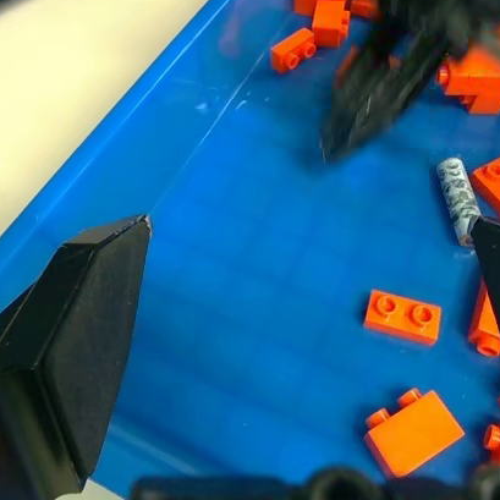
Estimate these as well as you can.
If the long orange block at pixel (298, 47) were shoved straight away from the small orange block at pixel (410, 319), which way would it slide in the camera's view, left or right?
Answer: Left.
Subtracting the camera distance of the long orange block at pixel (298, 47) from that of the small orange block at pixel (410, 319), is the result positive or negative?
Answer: Negative.
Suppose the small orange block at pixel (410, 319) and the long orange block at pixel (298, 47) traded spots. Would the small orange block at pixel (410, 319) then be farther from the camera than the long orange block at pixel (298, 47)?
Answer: Yes.
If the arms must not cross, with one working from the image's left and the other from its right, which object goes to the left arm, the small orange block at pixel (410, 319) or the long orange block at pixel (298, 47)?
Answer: The long orange block.
